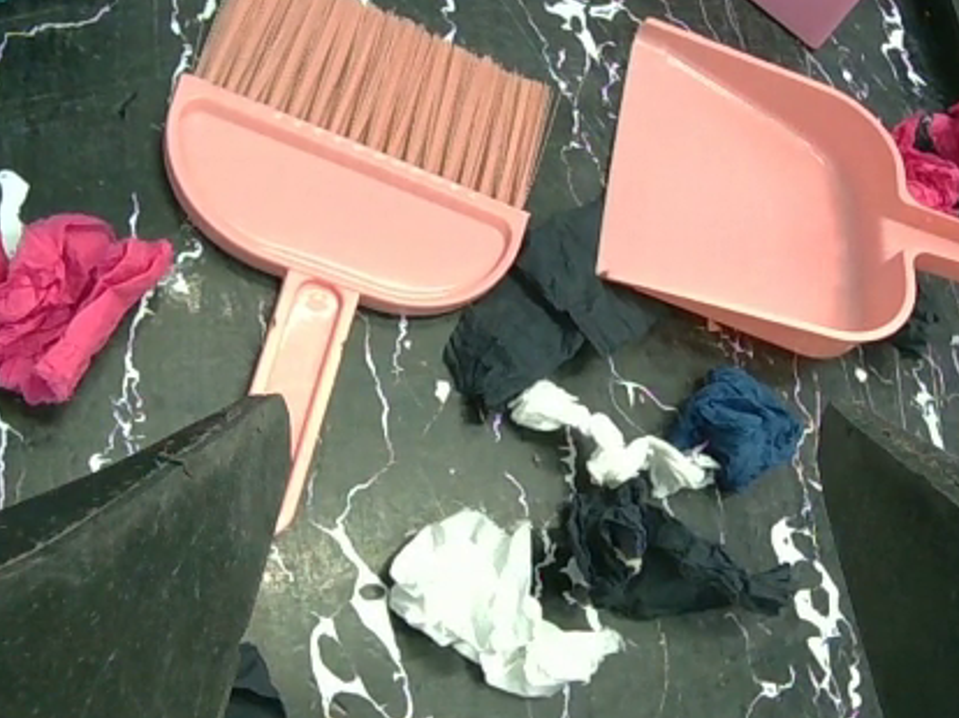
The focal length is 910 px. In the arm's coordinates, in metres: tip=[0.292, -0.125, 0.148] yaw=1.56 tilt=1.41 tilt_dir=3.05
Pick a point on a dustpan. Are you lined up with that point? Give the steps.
Dustpan: pixel (758, 211)
Going straight down, the gripper lands at: (333, 579)
Offset right in the picture: about 0.159 m
Offset up in the picture: about 0.172 m
Picture right, in the arm's axes = (cos(yaw), sin(yaw)) = (cos(1.56), sin(1.56)) = (0.011, 1.000)
Picture up, in the arm's axes = (-sin(yaw), cos(yaw)) = (-1.000, 0.011)
Move = offset right * picture right + offset up * picture up = 0.159 * (0.011, 1.000) + 0.172 * (-1.000, 0.011) = (-0.170, 0.161) m
Target = tip + move = (0.292, -0.125) + (-0.170, 0.161) = (0.122, 0.036) m
Distance to move = sqrt((-0.170)^2 + 0.161^2) = 0.234 m
Lined up (within 0.02 m)? 0.234 >= 0.02, so no
